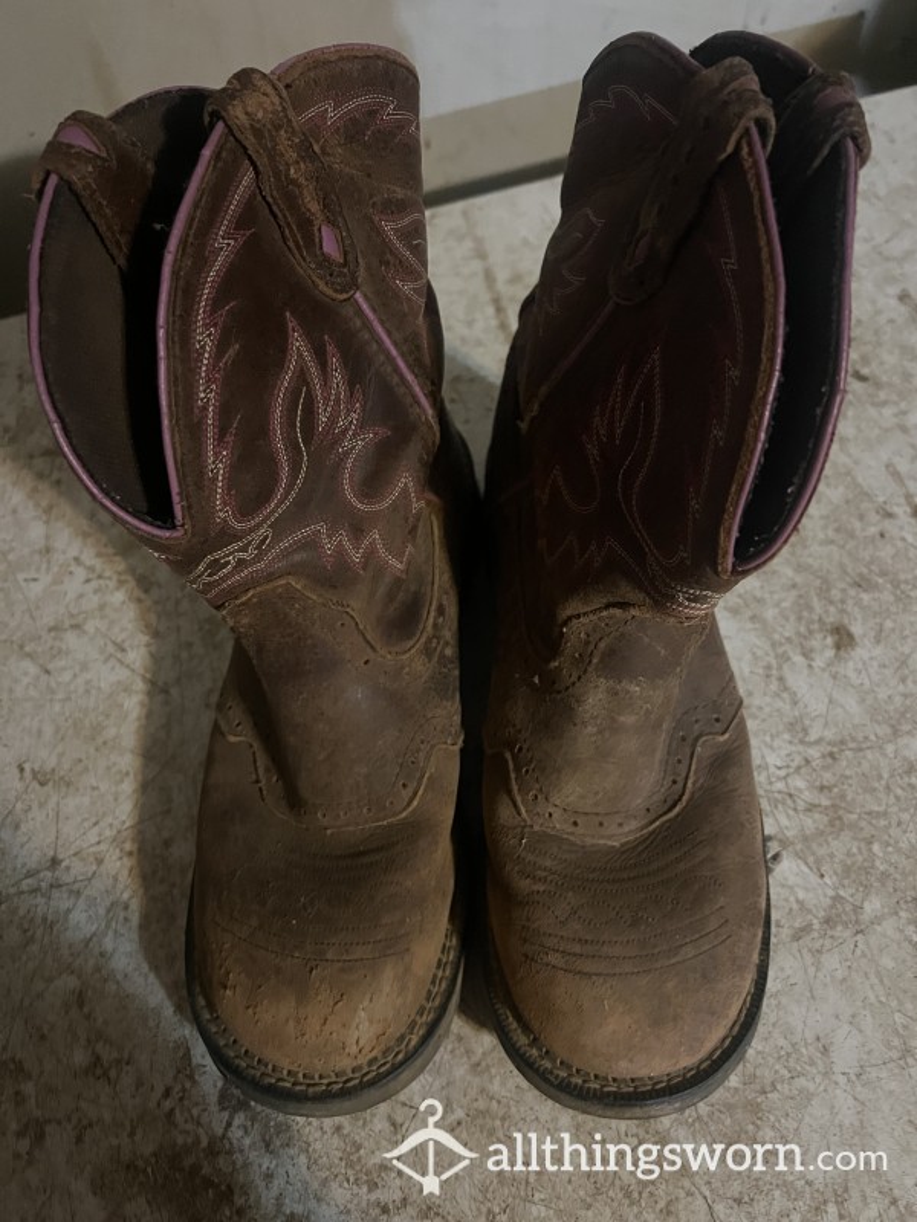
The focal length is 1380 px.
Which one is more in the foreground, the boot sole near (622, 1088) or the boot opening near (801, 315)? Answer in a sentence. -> Comparing how far the boot sole near (622, 1088) and the boot opening near (801, 315) are from the camera, the nearer is the boot opening.
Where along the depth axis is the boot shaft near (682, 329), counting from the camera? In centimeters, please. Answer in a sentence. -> From the viewpoint of this photo, the boot shaft near (682, 329) is 42.4 cm away.
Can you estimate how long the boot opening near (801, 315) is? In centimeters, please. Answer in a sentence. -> The true length of the boot opening near (801, 315), not its pixel size, is 14.8 cm.
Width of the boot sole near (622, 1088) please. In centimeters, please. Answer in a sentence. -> Edge to edge, the boot sole near (622, 1088) spans 9.5 cm.
